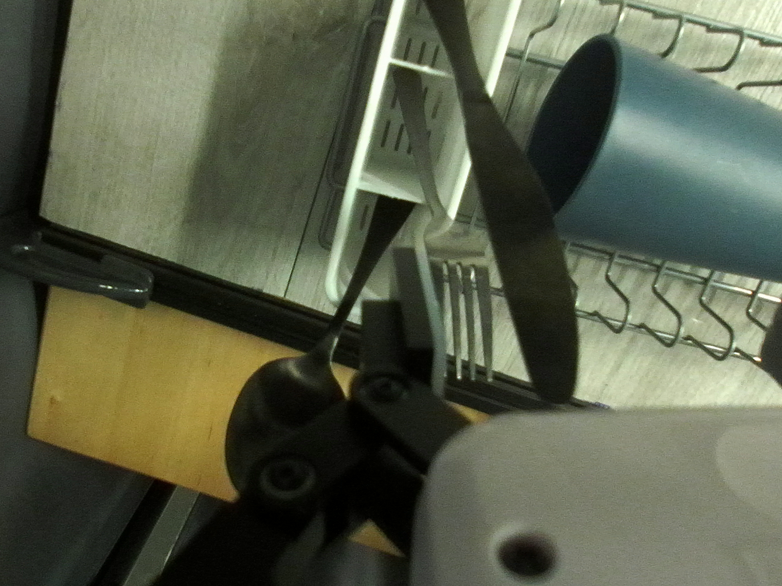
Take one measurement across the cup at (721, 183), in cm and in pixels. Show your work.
Real size ≈ 6.9 cm
Edges: (688, 263), (757, 101)
Size in pixels = √((757 − 688)² + (263 − 101)²) = 176 px
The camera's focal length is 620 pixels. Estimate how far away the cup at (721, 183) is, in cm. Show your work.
Depth = focal length × real size ÷ size in pixels = 620 × 6.9 ÷ 176 = 24.3 cm
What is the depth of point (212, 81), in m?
0.339
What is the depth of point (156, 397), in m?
0.407
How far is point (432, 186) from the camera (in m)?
0.252
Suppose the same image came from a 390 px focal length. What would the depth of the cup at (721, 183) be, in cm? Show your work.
Depth = focal length × real size ÷ size in pixels = 390 × 6.9 ÷ 176 = 15.3 cm
